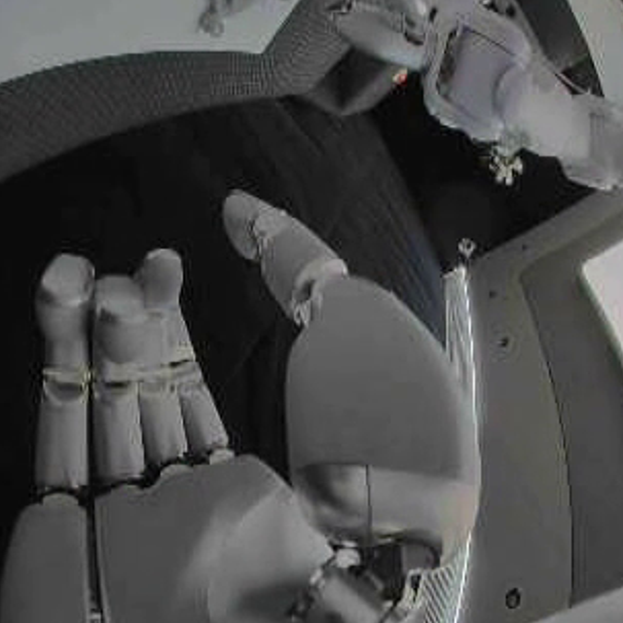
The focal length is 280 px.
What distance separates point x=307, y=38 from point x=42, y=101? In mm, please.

448 millimetres

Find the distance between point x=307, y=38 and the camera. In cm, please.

41.6 centimetres

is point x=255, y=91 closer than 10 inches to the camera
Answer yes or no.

no

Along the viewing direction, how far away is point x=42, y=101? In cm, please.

11.9 centimetres

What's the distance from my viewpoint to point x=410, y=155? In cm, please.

270.5 centimetres

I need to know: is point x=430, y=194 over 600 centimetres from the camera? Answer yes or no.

no

